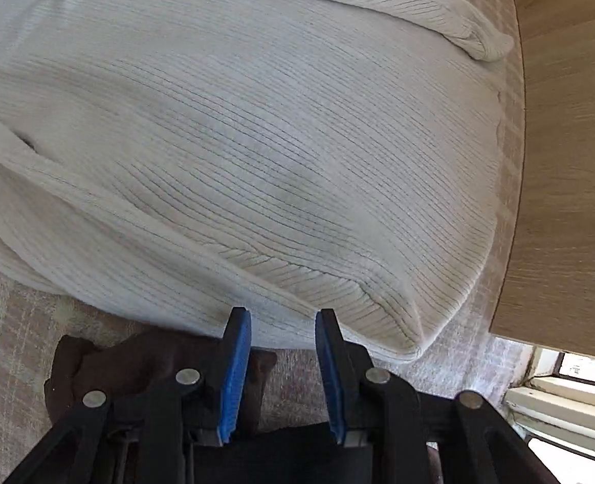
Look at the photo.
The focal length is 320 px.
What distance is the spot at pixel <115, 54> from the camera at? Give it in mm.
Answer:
about 115 mm
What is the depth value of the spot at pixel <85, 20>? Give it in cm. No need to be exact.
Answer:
about 11 cm
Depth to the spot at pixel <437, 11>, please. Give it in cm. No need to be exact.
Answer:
about 18 cm
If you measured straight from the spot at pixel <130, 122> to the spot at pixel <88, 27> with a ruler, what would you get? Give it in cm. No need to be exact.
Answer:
about 7 cm
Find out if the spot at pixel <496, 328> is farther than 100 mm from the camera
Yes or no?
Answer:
yes
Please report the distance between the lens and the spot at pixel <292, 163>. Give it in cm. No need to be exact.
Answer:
about 14 cm
